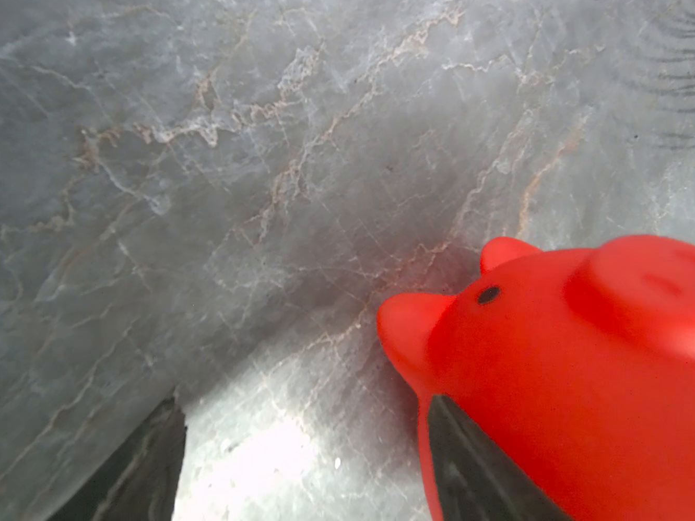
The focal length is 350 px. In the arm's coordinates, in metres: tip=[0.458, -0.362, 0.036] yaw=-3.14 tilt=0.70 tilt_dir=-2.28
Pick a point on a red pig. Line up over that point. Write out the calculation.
Red pig: pixel (619, 360)
Going straight down, the gripper lands at: (269, 375)
Gap right in the image ≈ 0.050 m
Gap up in the image ≈ 0.019 m
Image right, in the arm's axes = (cos(yaw), sin(yaw)) = (cos(-3.14), sin(-3.14)) = (-1.000, -0.002)
Image up, in the arm's axes = (-sin(yaw), cos(yaw)) = (0.002, -1.000)
Move = gap right × image right + gap up × image up = 0.050 × (-1.000, -0.002) + 0.019 × (0.002, -1.000) = (-0.050, -0.019) m
New position = tip + move = (0.458, -0.362) + (-0.050, -0.019) = (0.408, -0.381) m
Distance to move = √((-0.050)² + (-0.019)²) = 0.053 m
Lined up before the move (within 0.02 m)? 0.053 ≥ 0.02, so no
